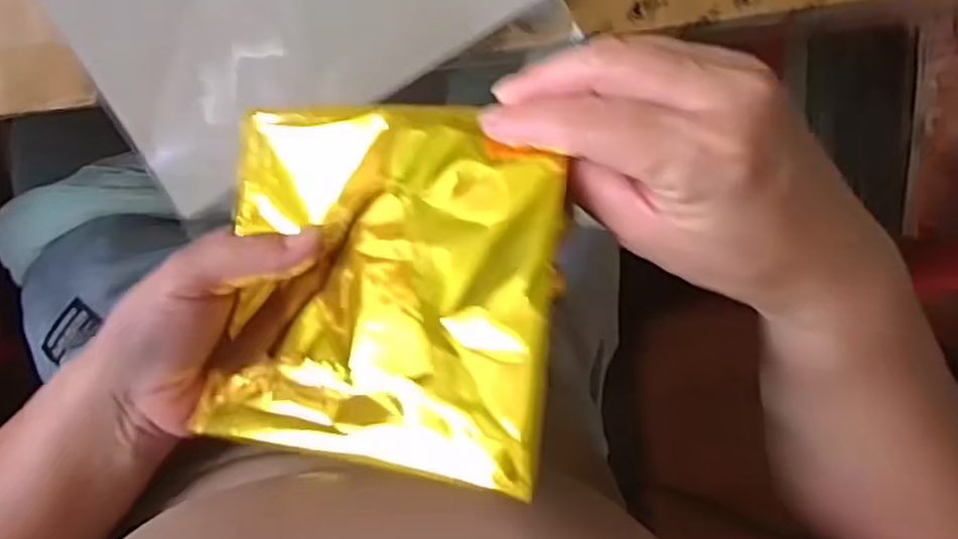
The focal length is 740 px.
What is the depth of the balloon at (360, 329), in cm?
27.2
